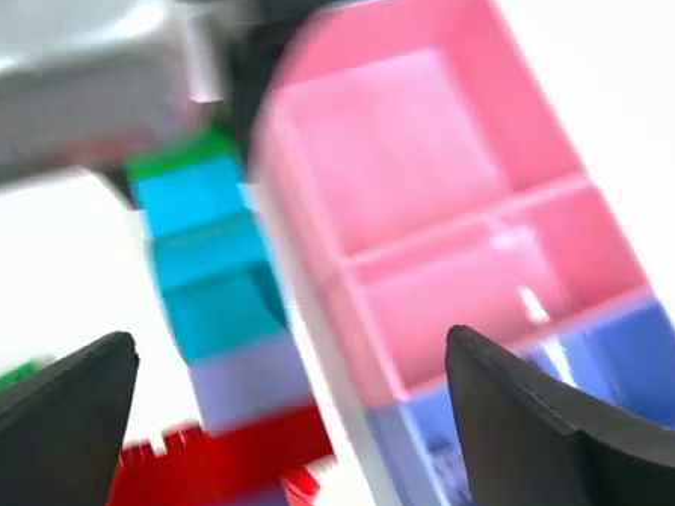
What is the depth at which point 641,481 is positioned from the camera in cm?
6.3

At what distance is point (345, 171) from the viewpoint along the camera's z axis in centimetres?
40.1

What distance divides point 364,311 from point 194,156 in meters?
0.141

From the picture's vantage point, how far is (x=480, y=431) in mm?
120

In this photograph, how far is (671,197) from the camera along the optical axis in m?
0.449

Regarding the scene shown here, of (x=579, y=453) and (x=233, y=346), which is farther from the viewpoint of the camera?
(x=233, y=346)

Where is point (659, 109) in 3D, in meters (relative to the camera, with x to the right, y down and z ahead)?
(0.249, -0.111, 0.472)

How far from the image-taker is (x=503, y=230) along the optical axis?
392 millimetres

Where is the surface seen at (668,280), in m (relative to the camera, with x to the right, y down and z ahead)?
(0.232, 0.019, 0.427)

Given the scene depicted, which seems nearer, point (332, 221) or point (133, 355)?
point (133, 355)

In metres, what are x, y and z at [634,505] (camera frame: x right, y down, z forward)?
(0.032, 0.027, 0.064)

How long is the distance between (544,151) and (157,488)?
12.36 inches

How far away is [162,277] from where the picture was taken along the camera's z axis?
6.26 inches

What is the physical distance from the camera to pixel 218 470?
0.157m

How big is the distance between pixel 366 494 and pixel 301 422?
0.203m

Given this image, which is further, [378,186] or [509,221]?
[378,186]

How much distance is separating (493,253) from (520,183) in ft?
0.170

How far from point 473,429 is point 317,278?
9.27 inches

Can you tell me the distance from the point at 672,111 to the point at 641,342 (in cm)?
21.6

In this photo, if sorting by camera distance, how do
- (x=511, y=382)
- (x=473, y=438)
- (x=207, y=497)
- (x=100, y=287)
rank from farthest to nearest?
(x=100, y=287)
(x=207, y=497)
(x=473, y=438)
(x=511, y=382)

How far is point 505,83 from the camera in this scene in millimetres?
394

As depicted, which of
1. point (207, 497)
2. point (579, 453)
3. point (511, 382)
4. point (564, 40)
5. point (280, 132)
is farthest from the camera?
point (564, 40)

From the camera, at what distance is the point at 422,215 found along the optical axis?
0.402m
